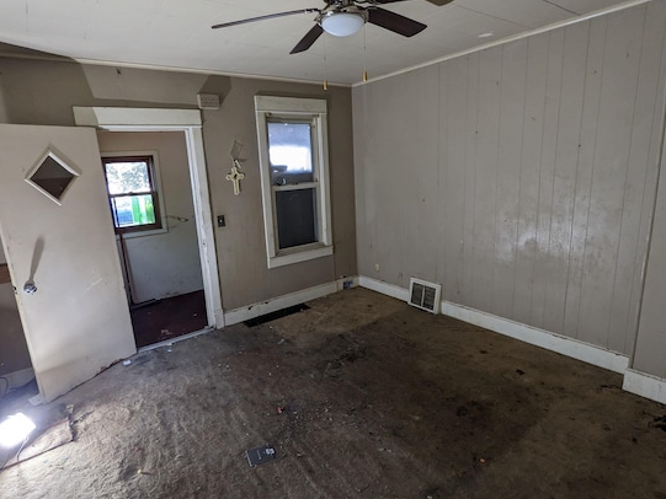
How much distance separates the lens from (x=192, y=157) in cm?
352

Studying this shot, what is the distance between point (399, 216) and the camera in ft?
14.2

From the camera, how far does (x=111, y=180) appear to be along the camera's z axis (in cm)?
443

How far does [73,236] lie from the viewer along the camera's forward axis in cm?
278

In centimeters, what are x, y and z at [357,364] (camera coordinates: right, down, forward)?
(20, 96, 315)

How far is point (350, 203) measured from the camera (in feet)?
15.8

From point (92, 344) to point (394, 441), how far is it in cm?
251

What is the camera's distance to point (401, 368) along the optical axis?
3.08 m

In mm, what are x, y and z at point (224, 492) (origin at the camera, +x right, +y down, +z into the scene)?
(-581, 1293, 1964)

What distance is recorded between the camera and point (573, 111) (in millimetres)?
2866

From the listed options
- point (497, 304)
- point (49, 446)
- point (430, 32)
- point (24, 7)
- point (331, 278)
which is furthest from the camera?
point (331, 278)

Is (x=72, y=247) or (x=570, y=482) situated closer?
(x=570, y=482)

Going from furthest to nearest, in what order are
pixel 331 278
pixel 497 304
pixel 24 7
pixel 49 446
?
pixel 331 278 > pixel 497 304 > pixel 49 446 > pixel 24 7

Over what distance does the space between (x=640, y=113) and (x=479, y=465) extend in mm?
2469

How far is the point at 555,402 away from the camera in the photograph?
2622 mm

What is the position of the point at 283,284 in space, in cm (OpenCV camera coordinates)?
(-59, 41, 436)

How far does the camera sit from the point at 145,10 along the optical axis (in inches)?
80.1

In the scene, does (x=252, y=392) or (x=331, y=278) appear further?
(x=331, y=278)

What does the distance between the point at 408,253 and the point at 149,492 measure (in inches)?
128

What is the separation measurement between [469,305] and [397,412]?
169 centimetres

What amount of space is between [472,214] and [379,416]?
2099 mm

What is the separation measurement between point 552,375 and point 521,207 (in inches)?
53.7

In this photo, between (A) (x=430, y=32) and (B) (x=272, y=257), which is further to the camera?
(B) (x=272, y=257)
